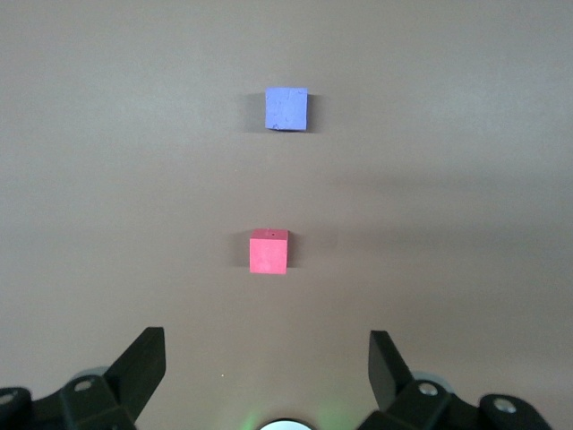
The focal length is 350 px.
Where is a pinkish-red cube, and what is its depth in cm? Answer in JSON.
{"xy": [269, 252], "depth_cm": 56.2}
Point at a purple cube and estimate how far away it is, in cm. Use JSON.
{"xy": [286, 107], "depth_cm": 51.1}
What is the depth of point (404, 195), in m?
0.595
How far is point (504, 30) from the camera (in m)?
0.533
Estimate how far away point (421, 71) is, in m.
0.549
